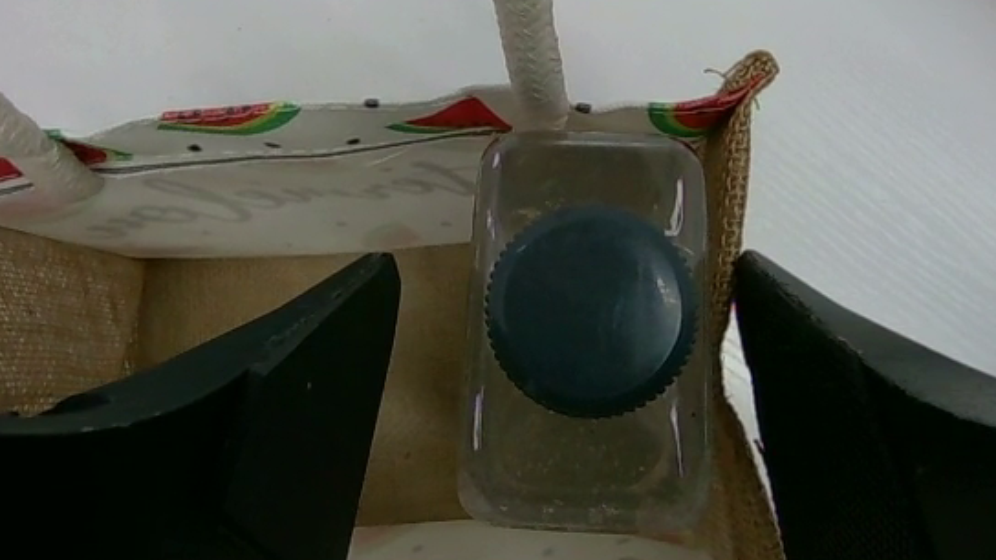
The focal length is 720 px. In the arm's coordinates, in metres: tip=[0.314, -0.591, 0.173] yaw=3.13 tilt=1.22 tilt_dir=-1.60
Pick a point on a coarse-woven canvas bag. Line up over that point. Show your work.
Coarse-woven canvas bag: pixel (33, 306)
Going straight down, the gripper lands at: (559, 270)
Error right in the picture ~ -0.145 m
Error up in the picture ~ 0.000 m
Picture right, in the arm's axes = (cos(yaw), sin(yaw)) = (cos(3.13), sin(3.13)) = (-1.000, 0.012)
Picture up, in the arm's axes = (-sin(yaw), cos(yaw)) = (-0.012, -1.000)
Move = error right * picture right + error up * picture up = -0.145 * (-1.000, 0.012) + 0.000 * (-0.012, -1.000) = (0.145, -0.002) m
New position = tip + move = (0.314, -0.591) + (0.145, -0.002) = (0.459, -0.593) m
Length of the move = sqrt(0.145**2 + (-0.002)**2) = 0.145 m
Lined up before moving (within 0.02 m)? 0.145 >= 0.02, so no
